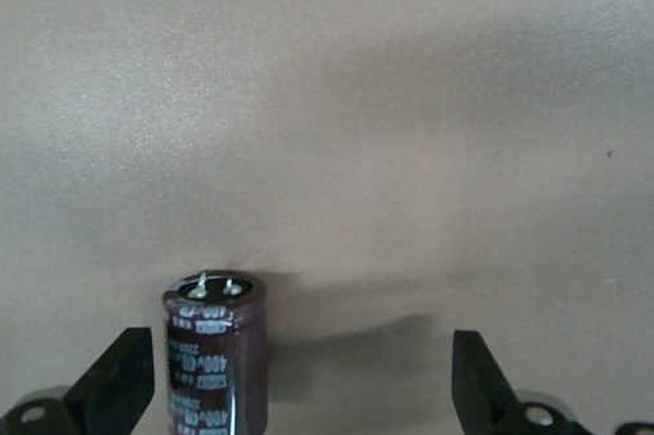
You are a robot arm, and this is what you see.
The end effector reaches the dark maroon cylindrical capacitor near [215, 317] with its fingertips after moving 2.2 centimeters left, 2.2 centimeters up and 2.2 centimeters back.
